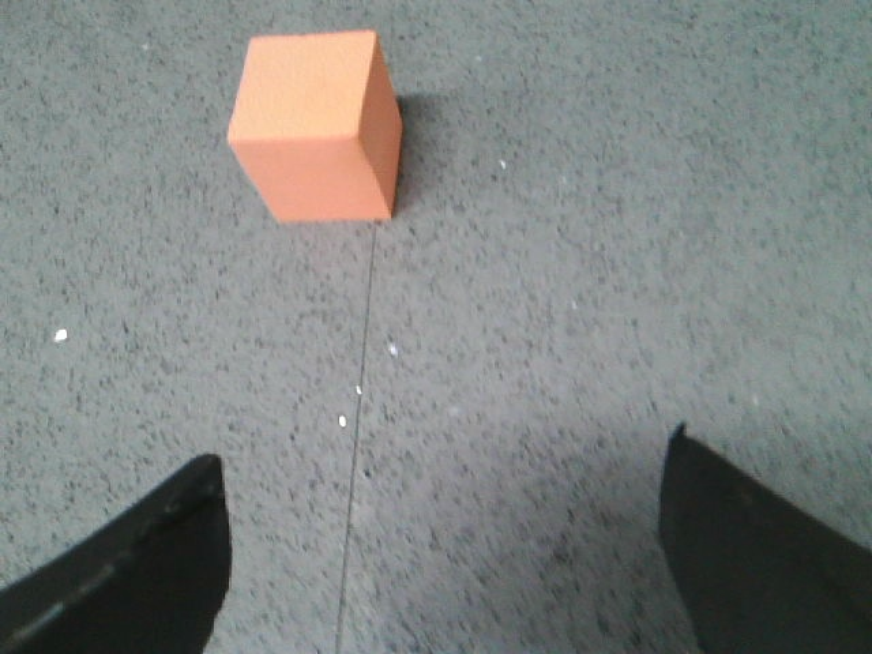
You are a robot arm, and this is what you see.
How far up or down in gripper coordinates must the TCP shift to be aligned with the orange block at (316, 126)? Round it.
It's 4 centimetres up.
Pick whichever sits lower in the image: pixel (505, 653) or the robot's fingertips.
In the image, pixel (505, 653) appears lower than the robot's fingertips.
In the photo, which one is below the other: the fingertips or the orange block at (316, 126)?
The fingertips appear below the orange block at (316, 126) in the photo.
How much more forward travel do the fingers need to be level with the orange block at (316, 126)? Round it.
About 20 centimetres, forward only.
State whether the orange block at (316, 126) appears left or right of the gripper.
Left!
